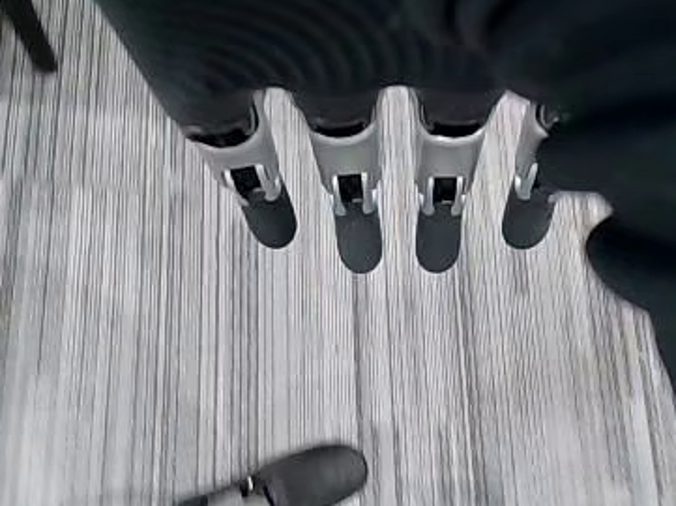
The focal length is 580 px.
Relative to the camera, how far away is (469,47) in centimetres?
7.4

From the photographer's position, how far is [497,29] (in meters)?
0.06

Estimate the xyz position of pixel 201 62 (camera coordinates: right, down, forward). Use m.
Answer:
(-0.019, -0.026, 0.091)

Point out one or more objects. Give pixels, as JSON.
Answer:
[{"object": "striped carpet", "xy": [21, 332]}]

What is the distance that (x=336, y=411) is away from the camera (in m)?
0.56

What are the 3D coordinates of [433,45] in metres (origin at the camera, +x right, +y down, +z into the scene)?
(0.013, -0.026, 0.079)

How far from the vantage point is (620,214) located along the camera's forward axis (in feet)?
0.22

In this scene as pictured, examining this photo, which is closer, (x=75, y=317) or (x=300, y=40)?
(x=300, y=40)

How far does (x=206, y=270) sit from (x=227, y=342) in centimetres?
7.4

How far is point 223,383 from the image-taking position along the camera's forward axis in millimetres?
560

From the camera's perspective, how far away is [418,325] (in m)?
0.60

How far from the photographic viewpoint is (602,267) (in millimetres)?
76

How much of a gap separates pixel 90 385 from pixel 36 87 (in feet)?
0.95

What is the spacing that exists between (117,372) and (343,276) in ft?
0.76

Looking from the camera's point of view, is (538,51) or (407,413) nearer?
(538,51)

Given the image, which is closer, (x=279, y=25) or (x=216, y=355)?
(x=279, y=25)

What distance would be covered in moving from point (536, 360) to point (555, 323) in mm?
51

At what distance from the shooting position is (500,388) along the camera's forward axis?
1.940 feet
